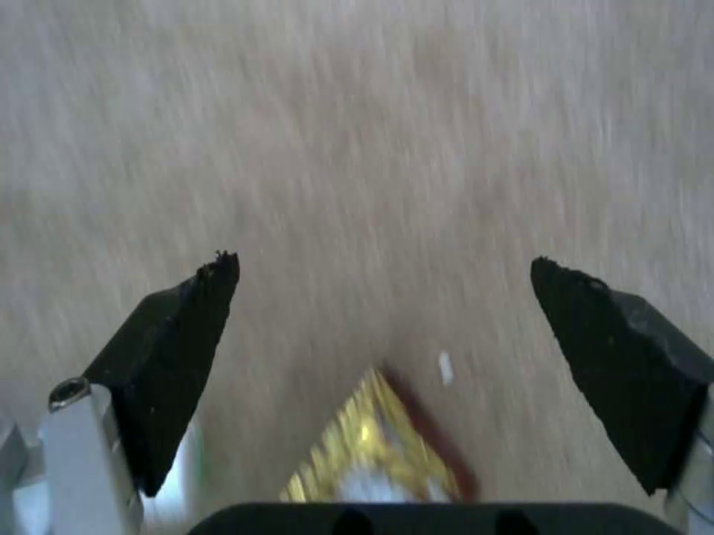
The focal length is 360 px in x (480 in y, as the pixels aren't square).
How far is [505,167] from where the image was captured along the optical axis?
9.11 inches

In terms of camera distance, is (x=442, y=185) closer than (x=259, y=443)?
No

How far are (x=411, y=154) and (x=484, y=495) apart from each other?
0.153 meters

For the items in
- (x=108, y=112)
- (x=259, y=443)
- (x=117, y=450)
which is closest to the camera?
(x=117, y=450)

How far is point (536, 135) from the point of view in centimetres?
23.9

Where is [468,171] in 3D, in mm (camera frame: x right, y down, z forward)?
(70, -46, 229)

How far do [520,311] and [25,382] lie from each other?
267mm

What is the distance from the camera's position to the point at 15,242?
0.654ft

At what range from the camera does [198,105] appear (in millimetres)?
227

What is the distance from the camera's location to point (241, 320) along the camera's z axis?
0.198 m

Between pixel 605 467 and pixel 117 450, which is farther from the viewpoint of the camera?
pixel 605 467

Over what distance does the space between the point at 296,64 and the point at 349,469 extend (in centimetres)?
19.1

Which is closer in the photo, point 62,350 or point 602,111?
point 62,350

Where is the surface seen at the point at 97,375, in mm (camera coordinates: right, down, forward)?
(-53, 16, 72)

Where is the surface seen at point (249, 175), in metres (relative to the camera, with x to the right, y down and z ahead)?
(-0.066, -0.042, 0.218)

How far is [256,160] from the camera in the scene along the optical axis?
0.726 feet

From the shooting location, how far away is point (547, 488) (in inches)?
7.39

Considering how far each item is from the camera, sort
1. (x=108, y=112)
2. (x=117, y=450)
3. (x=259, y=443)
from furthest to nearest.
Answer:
1. (x=108, y=112)
2. (x=259, y=443)
3. (x=117, y=450)

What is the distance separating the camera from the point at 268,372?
193 millimetres

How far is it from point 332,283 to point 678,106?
260 mm

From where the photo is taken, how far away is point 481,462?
0.620 feet

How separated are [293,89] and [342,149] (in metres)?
0.046

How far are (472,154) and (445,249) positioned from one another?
0.054 metres
